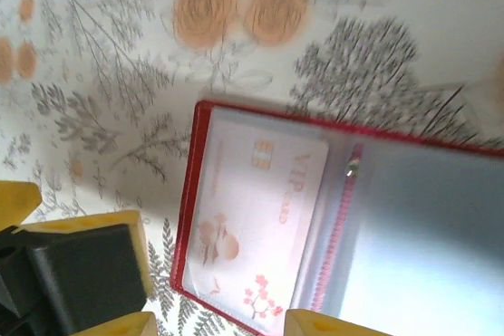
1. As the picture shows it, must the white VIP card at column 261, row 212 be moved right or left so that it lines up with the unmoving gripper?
Left
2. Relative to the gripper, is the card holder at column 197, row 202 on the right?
Nope
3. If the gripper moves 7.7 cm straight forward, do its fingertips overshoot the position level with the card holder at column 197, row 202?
Nope
